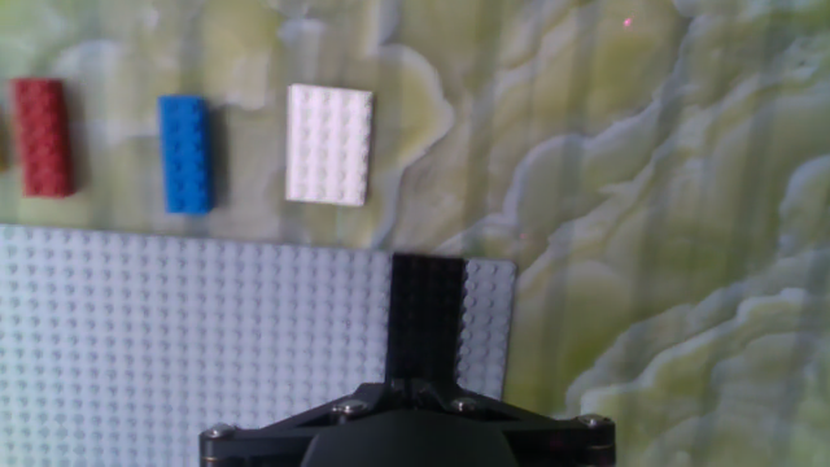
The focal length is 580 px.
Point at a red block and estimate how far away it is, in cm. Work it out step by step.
Position in the image: (42, 118)
Edges: (37, 80), (48, 196)
Span in the image = √((48 − 37)² + (196 − 80)²) = 117 px
Actual span ≈ 4.6 cm
Distance = focal length × actual span / span in the image = 580 × 4.6 / 117 = 22.8 cm
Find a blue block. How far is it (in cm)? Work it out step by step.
Position in the image: (183, 109)
Edges: (181, 96), (190, 212)
Span in the image = √((190 − 181)² + (212 − 96)²) = 116 px
Actual span ≈ 4.6 cm
Distance = focal length × actual span / span in the image = 580 × 4.6 / 116 = 23.0 cm
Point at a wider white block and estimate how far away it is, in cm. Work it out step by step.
Position in the image: (330, 110)
Edges: (325, 203), (331, 89)
Span in the image = √((331 − 325)² + (203 − 89)²) = 114 px
Actual span ≈ 4.7 cm
Distance = focal length × actual span / span in the image = 580 × 4.7 / 114 = 23.9 cm
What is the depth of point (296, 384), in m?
0.269
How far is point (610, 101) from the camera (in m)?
0.247
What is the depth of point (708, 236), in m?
0.262
